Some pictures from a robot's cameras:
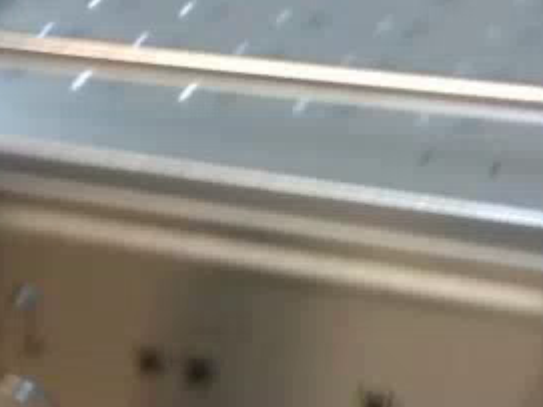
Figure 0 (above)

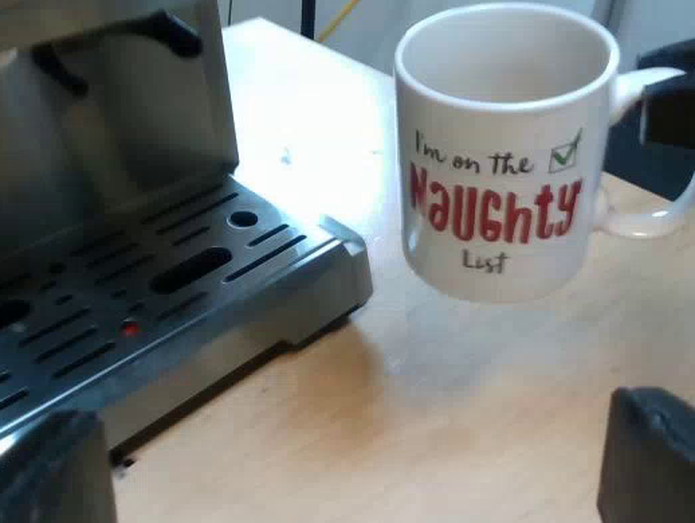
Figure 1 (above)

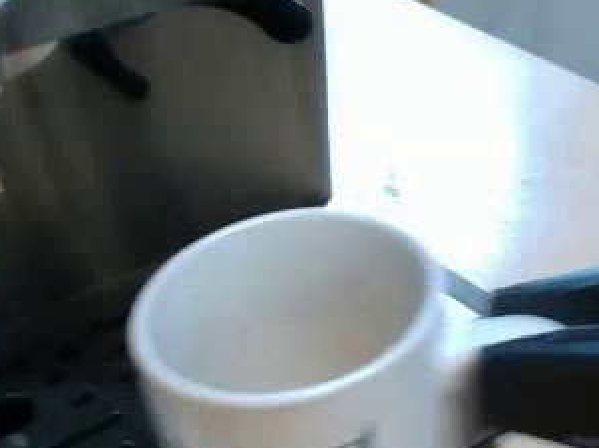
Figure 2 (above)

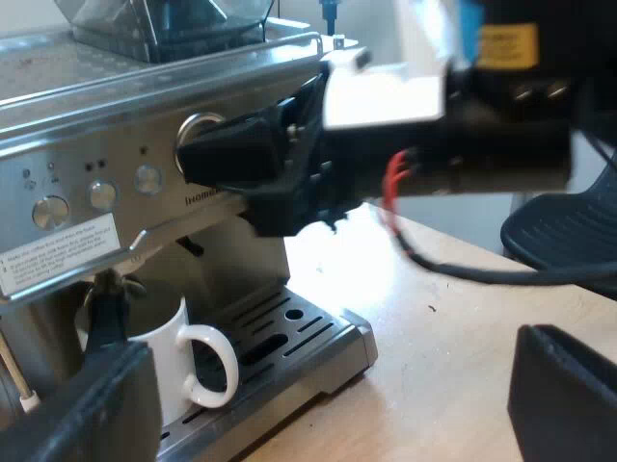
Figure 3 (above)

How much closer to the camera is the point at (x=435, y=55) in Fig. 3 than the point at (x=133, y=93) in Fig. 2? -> 134 mm
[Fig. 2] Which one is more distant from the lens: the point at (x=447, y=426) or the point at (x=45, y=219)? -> the point at (x=45, y=219)
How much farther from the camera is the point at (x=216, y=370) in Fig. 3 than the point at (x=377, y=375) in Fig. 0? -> 361 mm
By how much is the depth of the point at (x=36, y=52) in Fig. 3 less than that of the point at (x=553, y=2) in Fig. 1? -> 934 mm
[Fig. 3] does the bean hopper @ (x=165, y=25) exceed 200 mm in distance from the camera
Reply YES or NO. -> YES
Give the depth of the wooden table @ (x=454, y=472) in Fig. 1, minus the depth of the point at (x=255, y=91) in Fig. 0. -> 260 mm
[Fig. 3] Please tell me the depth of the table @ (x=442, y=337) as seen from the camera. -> 644 mm
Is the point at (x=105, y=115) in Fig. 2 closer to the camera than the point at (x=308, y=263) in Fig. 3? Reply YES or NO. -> YES
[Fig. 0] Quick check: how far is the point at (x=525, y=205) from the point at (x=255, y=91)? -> 47 mm
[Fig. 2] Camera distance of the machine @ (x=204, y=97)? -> 479 mm
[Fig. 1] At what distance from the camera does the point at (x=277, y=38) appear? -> 867 mm
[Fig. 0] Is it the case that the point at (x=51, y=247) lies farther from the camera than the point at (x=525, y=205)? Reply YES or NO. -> YES
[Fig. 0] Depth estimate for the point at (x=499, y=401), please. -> 156 mm
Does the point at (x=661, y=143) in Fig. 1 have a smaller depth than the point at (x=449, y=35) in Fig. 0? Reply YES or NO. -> NO
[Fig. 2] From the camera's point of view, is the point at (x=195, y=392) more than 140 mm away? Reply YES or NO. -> YES
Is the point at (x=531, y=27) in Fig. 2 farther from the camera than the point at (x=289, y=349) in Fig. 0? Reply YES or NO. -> YES
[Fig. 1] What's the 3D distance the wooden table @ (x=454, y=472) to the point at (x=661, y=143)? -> 214 mm
